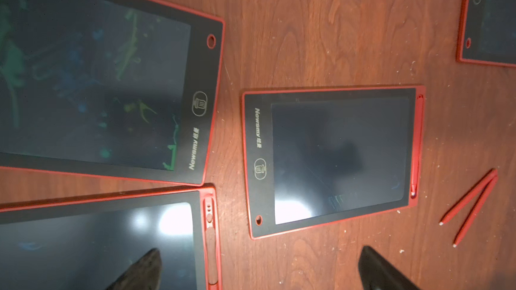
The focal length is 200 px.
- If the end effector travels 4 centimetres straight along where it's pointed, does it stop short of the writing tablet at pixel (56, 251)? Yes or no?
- yes
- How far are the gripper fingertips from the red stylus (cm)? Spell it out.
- thirty-seven centimetres
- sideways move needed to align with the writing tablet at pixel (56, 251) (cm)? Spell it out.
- left: eighteen centimetres
